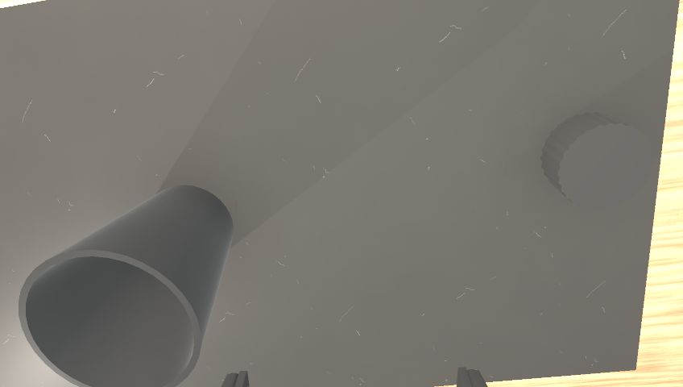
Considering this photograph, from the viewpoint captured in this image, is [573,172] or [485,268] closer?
[573,172]

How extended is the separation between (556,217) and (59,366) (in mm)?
267

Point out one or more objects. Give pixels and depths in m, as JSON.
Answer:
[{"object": "cup", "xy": [126, 303], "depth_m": 0.245}]

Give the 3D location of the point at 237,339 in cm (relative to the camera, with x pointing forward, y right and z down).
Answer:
(31.5, -7.1, 10.0)

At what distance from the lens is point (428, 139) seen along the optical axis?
25.6cm

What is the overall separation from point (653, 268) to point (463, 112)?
15.7cm

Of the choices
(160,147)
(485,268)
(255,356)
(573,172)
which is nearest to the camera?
(573,172)

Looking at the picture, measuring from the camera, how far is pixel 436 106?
0.248 m

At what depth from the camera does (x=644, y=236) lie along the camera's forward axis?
273mm

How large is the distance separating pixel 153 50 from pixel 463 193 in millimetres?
188

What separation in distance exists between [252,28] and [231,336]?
0.658ft

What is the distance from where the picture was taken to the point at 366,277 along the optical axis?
0.957ft

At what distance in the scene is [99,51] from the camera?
0.244 metres

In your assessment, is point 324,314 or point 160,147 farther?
point 324,314

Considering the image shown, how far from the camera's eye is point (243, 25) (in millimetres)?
236

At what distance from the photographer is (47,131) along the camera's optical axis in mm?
263

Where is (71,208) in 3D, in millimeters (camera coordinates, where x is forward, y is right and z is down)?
(281, -165, 9)

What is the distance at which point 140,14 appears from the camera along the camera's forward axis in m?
0.236
